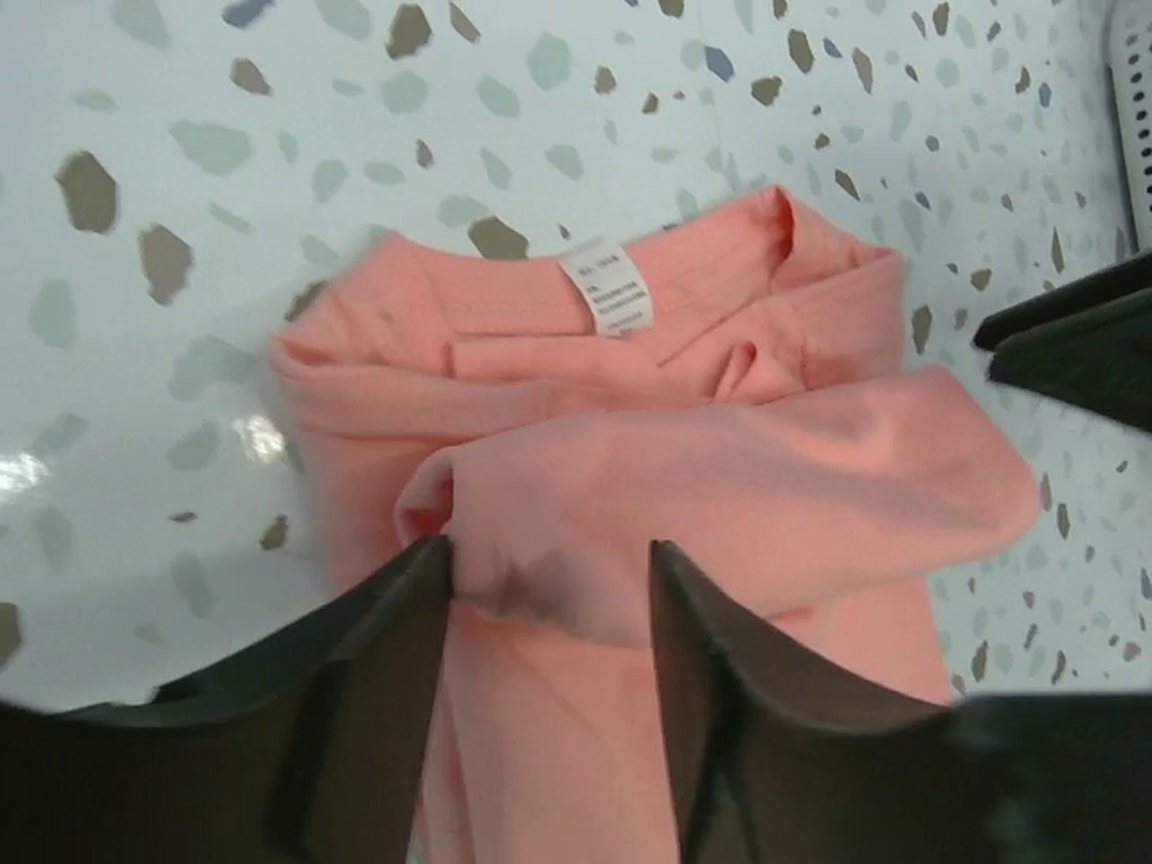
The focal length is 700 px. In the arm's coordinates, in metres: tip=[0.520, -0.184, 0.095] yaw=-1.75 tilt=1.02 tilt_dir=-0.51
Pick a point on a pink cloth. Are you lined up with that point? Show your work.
Pink cloth: pixel (753, 431)
Going straight down, the gripper lands at: (508, 547)
Error right in the image ≈ 0.081 m
Error up in the image ≈ 0.033 m
Image right, in the arm's axes = (cos(yaw), sin(yaw)) = (cos(-1.75), sin(-1.75)) = (-0.178, -0.984)
Image up, in the arm's axes = (-sin(yaw), cos(yaw)) = (0.984, -0.178)
Move = error right × image right + error up × image up = 0.081 × (-0.178, -0.984) + 0.033 × (0.984, -0.178) = (0.018, -0.086) m
New position = tip + move = (0.520, -0.184) + (0.018, -0.086) = (0.538, -0.270) m
Distance to move = √(0.018² + (-0.086)²) = 0.088 m
Lined up (within 0.02 m)? 0.088 ≥ 0.02, so no
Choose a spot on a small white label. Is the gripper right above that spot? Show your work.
Small white label: pixel (602, 270)
Going straight down, the gripper lands at: (508, 547)
Error right in the image ≈ 0.052 m
Error up in the image ≈ 0.092 m
Image right, in the arm's axes = (cos(yaw), sin(yaw)) = (cos(-1.75), sin(-1.75)) = (-0.178, -0.984)
Image up, in the arm's axes = (-sin(yaw), cos(yaw)) = (0.984, -0.178)
Move = error right × image right + error up × image up = 0.052 × (-0.178, -0.984) + 0.092 × (0.984, -0.178) = (0.081, -0.068) m
New position = tip + move = (0.520, -0.184) + (0.081, -0.068) = (0.601, -0.252) m
Distance to move = √(0.081² + (-0.068)²) = 0.106 m
Lined up (within 0.02 m)? 0.106 ≥ 0.02, so no
